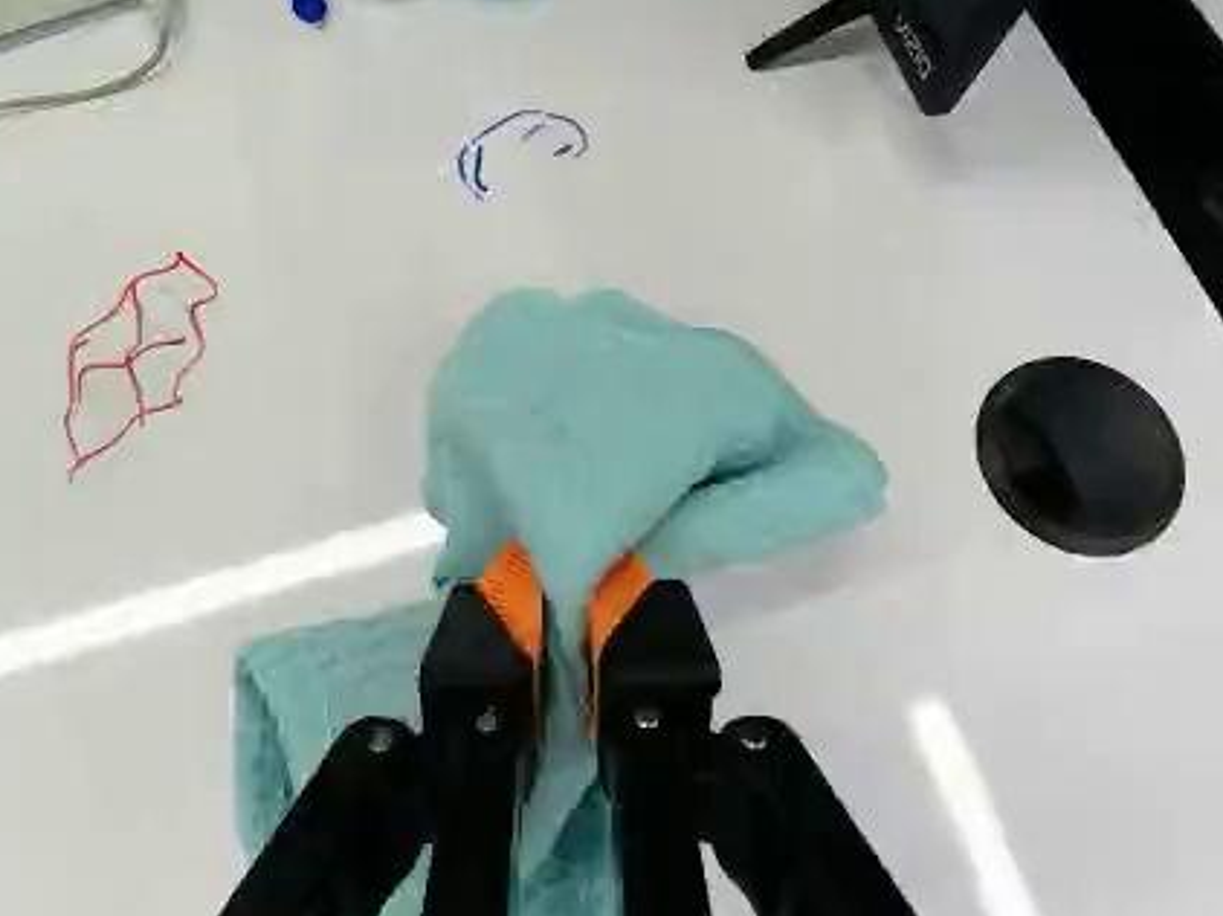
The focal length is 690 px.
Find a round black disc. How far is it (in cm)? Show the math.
Pixel: (1079, 459)
Opposite edges: (978, 456), (1183, 456)
Span in the image = 1183 - 978 = 205 px
Actual span ≈ 9.2 cm
Depth = focal length · actual span / span in the image = 690 · 9.2 / 205 = 31.0 cm
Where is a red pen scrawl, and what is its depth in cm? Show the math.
Pixel: (131, 357)
Opposite edges: (65, 435), (212, 279)
Span in the image = √((212 - 65)² + (435 - 279)²) = 214 px
Actual span ≈ 9.9 cm
Depth = focal length · actual span / span in the image = 690 · 9.9 / 214 = 31.9 cm
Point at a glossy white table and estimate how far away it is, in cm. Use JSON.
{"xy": [870, 720], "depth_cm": 27.7}
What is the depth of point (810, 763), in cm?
11.9
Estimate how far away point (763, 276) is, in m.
0.331
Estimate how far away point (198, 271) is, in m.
0.340
